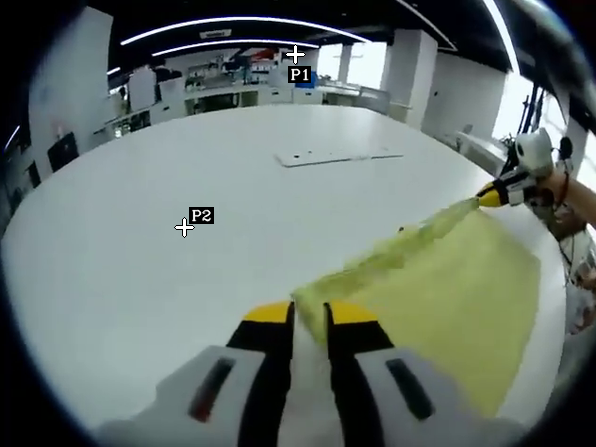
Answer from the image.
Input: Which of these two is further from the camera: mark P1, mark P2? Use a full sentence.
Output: Of the two, mark P1 and mark P2, the farther is mark P1.
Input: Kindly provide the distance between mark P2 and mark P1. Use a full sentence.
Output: In the real scene, mark P2 and mark P1 are separated by 568.2 cm, point to point.
